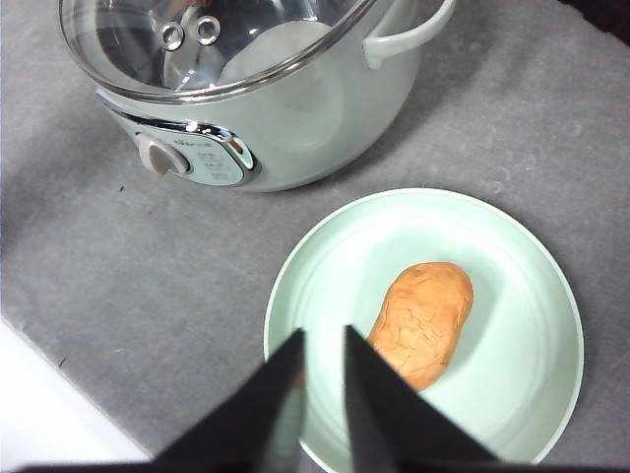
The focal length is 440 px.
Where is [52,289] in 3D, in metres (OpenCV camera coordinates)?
(-0.239, 0.048, 0.395)

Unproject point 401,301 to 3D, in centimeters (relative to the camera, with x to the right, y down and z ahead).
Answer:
(4.6, 3.9, 26.6)

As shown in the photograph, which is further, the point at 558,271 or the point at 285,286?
the point at 285,286

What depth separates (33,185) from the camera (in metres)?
0.44

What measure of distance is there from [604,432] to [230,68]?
1.308ft

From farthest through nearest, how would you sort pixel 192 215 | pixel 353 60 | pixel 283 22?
pixel 283 22, pixel 192 215, pixel 353 60

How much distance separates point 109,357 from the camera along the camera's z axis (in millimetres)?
359

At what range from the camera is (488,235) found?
0.31m

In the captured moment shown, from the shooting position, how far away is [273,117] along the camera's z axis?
27.1 centimetres

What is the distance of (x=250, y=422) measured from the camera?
0.08 metres

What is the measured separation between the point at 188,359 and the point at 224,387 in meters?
0.04

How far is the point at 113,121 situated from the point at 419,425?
0.46 metres

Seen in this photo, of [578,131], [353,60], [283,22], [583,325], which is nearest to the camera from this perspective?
[353,60]

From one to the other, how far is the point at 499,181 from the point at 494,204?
0.062 ft

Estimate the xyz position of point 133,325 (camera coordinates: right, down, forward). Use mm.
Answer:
(-155, 74, 364)

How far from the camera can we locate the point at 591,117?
1.104 ft

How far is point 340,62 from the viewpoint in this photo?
0.845ft

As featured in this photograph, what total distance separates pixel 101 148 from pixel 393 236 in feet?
1.00

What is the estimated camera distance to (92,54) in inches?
11.82

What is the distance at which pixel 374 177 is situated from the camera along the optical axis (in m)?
0.36

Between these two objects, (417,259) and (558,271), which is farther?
(417,259)

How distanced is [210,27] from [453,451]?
1.388 ft

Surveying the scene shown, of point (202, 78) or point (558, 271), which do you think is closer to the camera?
point (558, 271)
